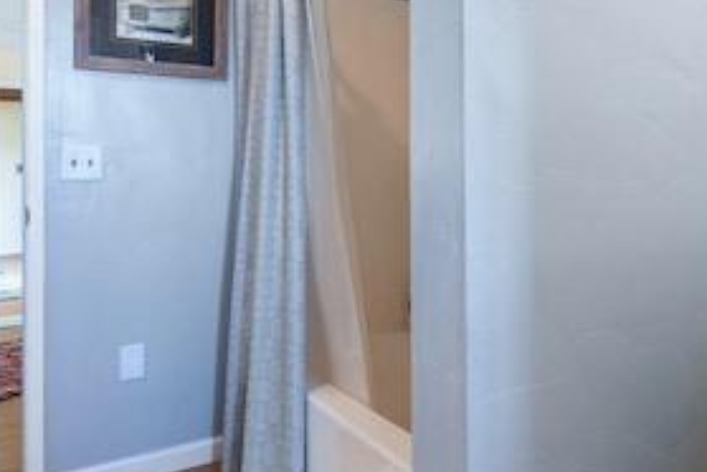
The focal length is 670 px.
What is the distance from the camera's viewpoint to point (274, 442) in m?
2.16

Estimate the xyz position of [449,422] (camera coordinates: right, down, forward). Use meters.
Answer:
(0.17, 0.31, 1.14)

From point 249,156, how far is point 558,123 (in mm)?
1336

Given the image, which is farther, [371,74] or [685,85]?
[371,74]

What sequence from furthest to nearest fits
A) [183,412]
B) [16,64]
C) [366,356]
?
1. [16,64]
2. [183,412]
3. [366,356]

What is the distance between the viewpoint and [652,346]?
1.26 meters

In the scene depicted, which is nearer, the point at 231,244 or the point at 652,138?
the point at 652,138

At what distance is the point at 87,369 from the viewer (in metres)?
2.42

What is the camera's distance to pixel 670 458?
130cm

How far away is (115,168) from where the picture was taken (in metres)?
2.39

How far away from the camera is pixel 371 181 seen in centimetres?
263

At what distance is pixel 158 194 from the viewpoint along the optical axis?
2457 mm

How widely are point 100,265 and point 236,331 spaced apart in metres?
0.47

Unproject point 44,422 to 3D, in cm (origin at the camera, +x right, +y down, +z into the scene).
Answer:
(-89, 55, 238)

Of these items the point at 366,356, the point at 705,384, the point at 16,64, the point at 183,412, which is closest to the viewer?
the point at 705,384

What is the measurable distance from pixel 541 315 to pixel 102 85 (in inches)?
68.8

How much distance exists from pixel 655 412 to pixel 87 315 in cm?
180

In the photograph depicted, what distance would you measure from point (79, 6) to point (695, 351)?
2.06 m

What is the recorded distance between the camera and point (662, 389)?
4.19ft

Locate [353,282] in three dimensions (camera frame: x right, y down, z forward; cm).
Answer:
(2, 13, 208)

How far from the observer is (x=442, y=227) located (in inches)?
44.4

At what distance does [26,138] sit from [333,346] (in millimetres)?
1104
